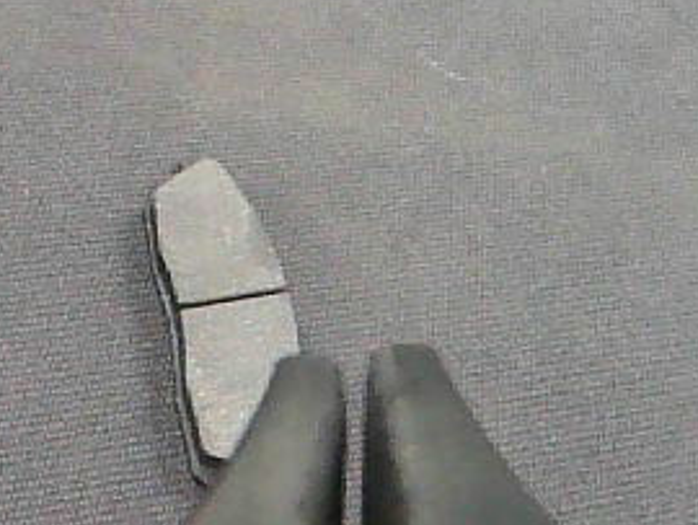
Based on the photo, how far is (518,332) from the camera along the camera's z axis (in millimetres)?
398

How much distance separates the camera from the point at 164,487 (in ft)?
1.148

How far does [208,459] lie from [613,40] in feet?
0.749

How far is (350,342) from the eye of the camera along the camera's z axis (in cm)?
38.3

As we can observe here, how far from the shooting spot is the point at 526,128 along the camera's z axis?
1.442 ft

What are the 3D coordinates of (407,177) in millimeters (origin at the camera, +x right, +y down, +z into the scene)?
(19, -28, 418)

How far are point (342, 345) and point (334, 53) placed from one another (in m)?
0.112

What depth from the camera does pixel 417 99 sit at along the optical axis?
1.431ft

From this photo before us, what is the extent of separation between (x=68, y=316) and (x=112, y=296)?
0.014m

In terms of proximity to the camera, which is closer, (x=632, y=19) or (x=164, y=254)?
(x=164, y=254)

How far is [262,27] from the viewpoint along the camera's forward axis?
437 mm

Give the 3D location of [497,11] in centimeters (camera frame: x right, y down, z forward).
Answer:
(5.5, -9.3, 46.6)

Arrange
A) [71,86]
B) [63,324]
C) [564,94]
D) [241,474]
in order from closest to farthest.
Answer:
1. [241,474]
2. [63,324]
3. [71,86]
4. [564,94]

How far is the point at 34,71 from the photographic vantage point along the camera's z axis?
0.407m

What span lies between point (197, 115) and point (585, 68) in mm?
146

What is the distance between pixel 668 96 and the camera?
0.462m

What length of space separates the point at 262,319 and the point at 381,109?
0.099 meters

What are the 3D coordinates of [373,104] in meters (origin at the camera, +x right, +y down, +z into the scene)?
(0.008, -0.054, 0.431)

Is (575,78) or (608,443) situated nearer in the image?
(608,443)

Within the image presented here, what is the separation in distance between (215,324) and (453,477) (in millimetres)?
273

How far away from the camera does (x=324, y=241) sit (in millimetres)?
399

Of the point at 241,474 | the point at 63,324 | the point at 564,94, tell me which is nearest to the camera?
the point at 241,474
